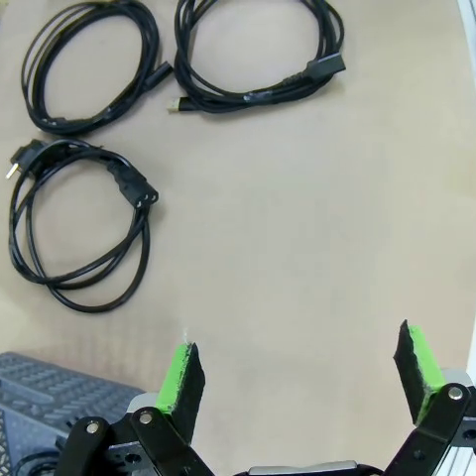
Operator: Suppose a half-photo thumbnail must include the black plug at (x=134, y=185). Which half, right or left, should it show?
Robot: left
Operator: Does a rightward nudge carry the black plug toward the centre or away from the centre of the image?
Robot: toward the centre
